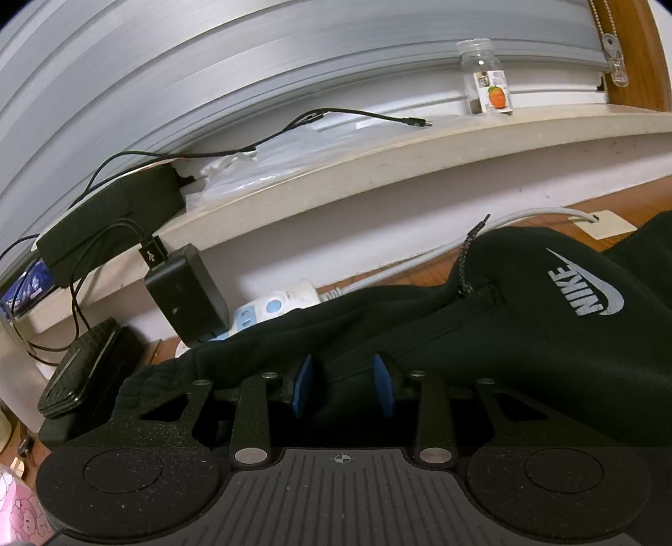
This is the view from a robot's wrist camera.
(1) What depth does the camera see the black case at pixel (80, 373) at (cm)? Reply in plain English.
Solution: The estimated depth of the black case at pixel (80, 373) from the camera is 19.1 cm.
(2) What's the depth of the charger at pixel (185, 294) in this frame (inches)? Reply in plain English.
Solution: In camera coordinates, the charger at pixel (185, 294) has a depth of 7.9 in.
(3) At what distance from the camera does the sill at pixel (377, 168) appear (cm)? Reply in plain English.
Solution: The depth of the sill at pixel (377, 168) is 21.9 cm.
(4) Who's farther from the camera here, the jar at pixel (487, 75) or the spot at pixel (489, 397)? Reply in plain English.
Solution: Of the jar at pixel (487, 75) and the spot at pixel (489, 397), the one farther from the camera is the jar at pixel (487, 75).
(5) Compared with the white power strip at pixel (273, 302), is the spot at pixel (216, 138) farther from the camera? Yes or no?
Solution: Yes.
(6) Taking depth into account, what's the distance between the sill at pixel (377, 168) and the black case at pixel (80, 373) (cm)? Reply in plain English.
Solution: The black case at pixel (80, 373) lies at a distance from the sill at pixel (377, 168) of about 29.9 cm.
